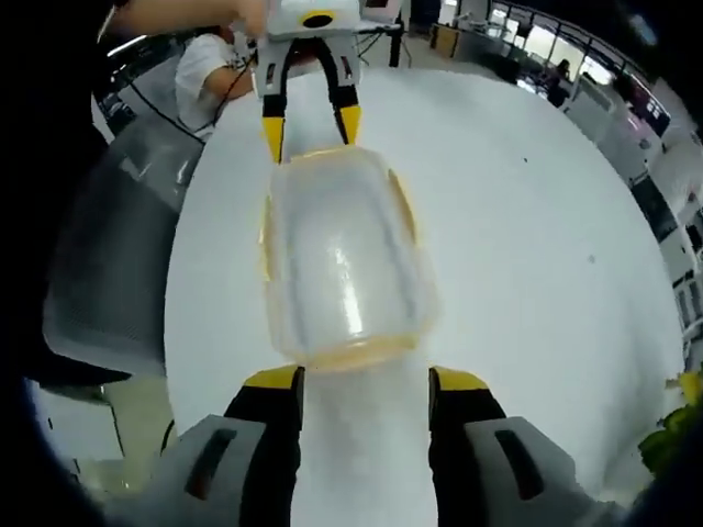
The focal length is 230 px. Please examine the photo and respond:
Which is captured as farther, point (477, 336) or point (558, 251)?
point (558, 251)

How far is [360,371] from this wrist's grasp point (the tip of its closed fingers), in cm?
6.9

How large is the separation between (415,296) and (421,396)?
3.62 inches

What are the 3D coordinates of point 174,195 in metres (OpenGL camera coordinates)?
(-0.329, 0.126, -0.302)

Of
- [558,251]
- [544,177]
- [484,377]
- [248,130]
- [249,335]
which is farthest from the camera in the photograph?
[248,130]

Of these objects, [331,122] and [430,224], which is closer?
[430,224]

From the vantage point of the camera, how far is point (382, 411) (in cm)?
17.0

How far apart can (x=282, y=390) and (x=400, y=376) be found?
5.28 inches

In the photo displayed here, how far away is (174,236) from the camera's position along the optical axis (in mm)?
283

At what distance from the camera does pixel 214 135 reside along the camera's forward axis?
1.202 ft

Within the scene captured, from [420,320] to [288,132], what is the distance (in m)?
0.356

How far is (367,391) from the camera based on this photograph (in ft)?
0.585

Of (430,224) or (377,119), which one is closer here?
(430,224)

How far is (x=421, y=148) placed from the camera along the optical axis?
30.9 centimetres

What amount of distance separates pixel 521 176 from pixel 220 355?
476 millimetres

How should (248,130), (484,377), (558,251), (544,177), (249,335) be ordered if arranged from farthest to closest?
(248,130) > (544,177) > (558,251) > (249,335) > (484,377)

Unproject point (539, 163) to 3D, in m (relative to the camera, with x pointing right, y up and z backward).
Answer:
(0.344, 0.199, -0.315)

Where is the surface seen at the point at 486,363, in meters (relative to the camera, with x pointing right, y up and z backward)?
(0.118, -0.091, -0.182)

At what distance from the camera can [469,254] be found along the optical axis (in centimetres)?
23.1

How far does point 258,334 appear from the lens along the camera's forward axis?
7.92 inches

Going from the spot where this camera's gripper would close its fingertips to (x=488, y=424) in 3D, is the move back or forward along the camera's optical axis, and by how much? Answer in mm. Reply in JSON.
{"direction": "back", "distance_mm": 76}

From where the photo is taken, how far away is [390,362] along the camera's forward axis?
0.619 ft

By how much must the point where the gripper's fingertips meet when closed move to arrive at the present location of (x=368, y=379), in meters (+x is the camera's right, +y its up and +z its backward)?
(-0.004, -0.041, -0.055)

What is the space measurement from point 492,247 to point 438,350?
13.3 cm

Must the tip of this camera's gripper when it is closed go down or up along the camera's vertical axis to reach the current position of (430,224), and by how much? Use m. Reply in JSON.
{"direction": "up", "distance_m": 0.102}

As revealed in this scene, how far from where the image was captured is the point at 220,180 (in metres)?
0.296

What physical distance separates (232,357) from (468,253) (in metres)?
0.266
